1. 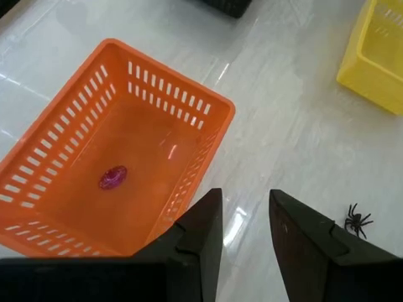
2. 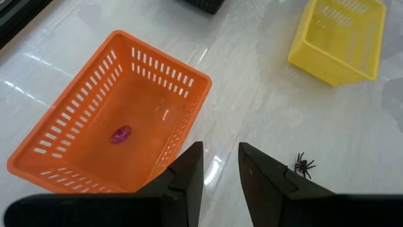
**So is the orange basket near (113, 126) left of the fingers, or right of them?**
left

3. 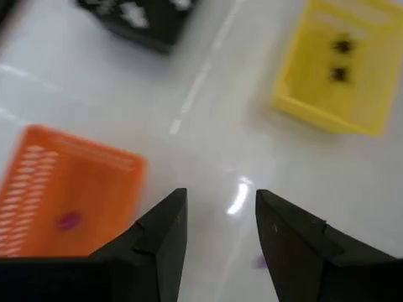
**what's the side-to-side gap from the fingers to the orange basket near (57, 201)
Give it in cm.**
left by 16 centimetres

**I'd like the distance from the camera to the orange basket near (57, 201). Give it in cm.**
28 centimetres

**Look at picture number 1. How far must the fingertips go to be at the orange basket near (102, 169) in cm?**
16 centimetres

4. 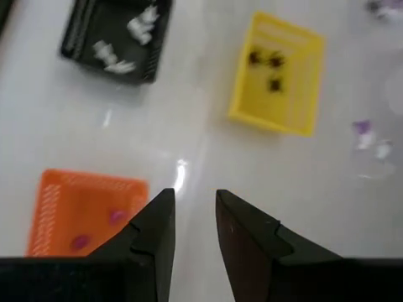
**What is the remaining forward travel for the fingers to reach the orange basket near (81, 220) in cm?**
19 centimetres

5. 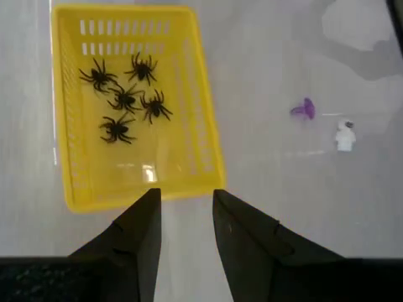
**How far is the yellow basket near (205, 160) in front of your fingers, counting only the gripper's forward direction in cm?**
11 centimetres

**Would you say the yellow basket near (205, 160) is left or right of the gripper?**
right

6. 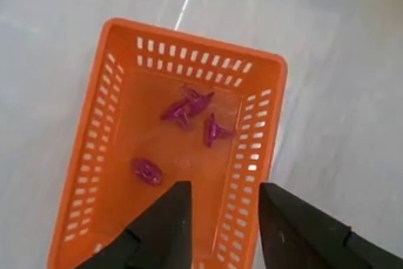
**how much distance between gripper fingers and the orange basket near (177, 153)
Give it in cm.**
17 centimetres

